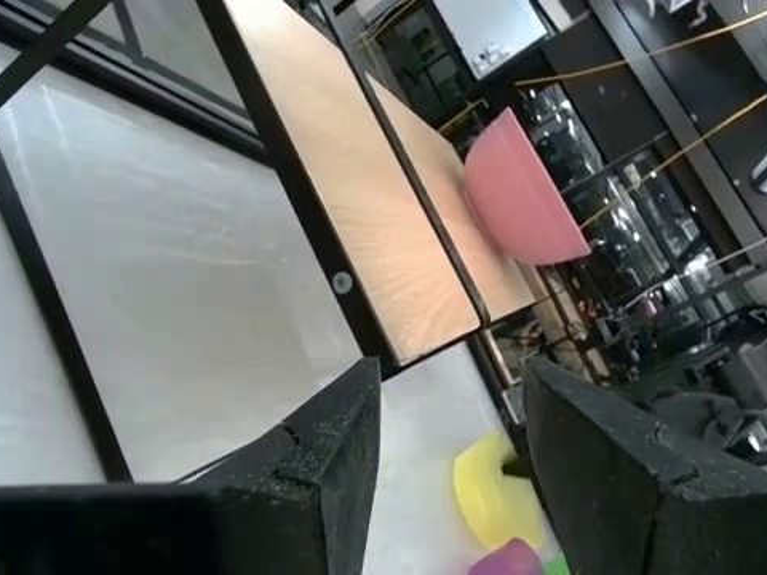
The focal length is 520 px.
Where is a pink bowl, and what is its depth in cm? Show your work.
Pixel: (523, 216)
Opposite edges: (479, 138), (550, 263)
Size in pixels = √((550 − 479)² + (263 − 138)²) = 144 px
True size ≈ 12.2 cm
Distance from the camera = focal length × true size / size in pixels = 520 × 12.2 / 144 = 44.1 cm
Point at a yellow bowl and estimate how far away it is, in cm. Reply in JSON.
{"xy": [499, 503], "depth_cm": 50.5}
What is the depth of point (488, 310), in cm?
32.5
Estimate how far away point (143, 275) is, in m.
0.293
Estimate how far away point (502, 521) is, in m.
0.499
